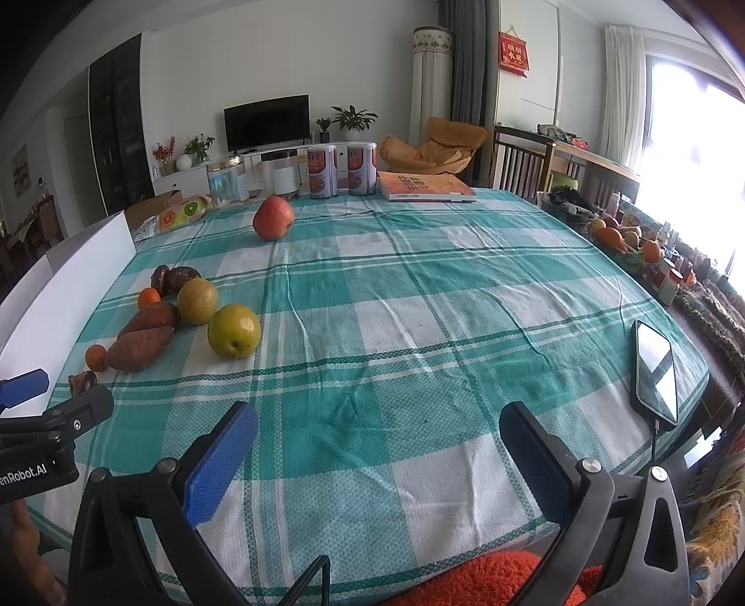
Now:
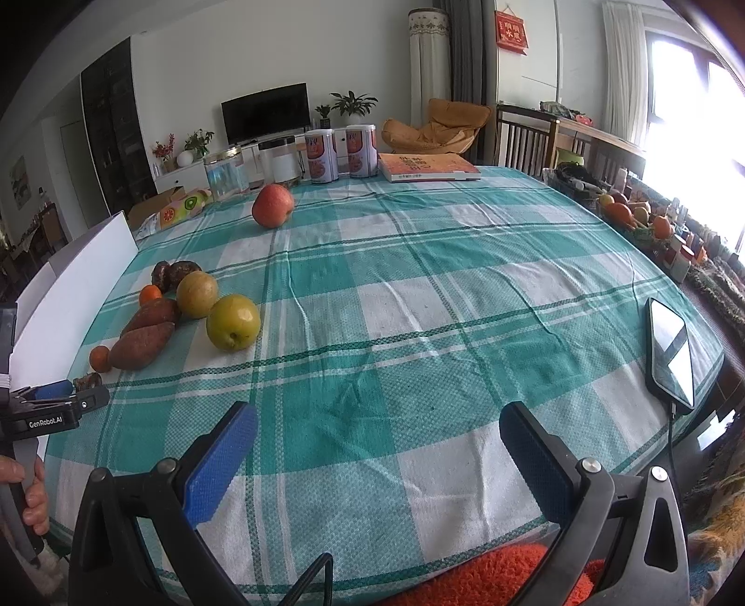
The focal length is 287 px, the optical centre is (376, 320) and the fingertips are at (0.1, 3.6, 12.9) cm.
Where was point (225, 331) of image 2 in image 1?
[227, 339]
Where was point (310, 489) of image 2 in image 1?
[308, 495]
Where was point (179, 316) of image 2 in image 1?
[178, 321]
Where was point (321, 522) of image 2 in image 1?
[318, 527]
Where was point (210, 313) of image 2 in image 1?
[211, 320]
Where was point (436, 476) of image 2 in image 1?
[429, 484]
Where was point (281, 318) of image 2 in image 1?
[281, 330]
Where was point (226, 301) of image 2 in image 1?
[228, 310]
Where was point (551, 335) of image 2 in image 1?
[539, 355]
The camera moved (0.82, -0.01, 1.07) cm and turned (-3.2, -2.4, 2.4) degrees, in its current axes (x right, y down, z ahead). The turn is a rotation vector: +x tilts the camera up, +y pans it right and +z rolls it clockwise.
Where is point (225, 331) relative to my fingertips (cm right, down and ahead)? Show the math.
In image 1: (227, 339)
Lens distortion: large, but it has little effect on this depth
With the camera's turn undone = (227, 339) rotated by (3.2, 2.4, -2.4) degrees = (243, 329)
Parallax in x = 243 - 225 = 18 px
Pixels from centre = 243 - 376 = -133 px
Depth = (focal length * move right - pixels from centre * move ahead) / parallax = (287 * 0.82 - (-133) * 1.07) / 18 = (235.34 - (-142.31)) / 18 = 377.65 / 18 = 21.0 cm
Right of the camera: about -12.3 cm
Down from the camera: about 0.9 cm
Offset = (right, down, depth) - fingertips = (-12.3, 0.9, 21.0) - (0.1, 3.6, 12.9) = (-12.4, -2.7, 8.1) cm
Would closing now pinch that exact spot? no
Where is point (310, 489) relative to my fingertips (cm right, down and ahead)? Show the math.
In image 1: (308, 495)
Lens distortion: large, but it has little effect on this depth
With the camera's turn undone = (308, 495) rotated by (3.2, 2.4, -2.4) degrees = (329, 475)
Parallax in x = 329 - 310 = 19 px
Pixels from centre = 329 - 376 = -47 px
Depth = (focal length * move right - pixels from centre * move ahead) / parallax = (287 * 0.82 - (-47) * 1.07) / 19 = (235.34 - (-50.29)) / 19 = 285.63 / 19 = 15.0 cm
Right of the camera: about -4.0 cm
Down from the camera: about 10.3 cm
Offset = (right, down, depth) - fingertips = (-4.0, 10.3, 15.0) - (0.1, 3.6, 12.9) = (-4.1, 6.7, 2.1) cm
Would closing now pinch that exact spot? no
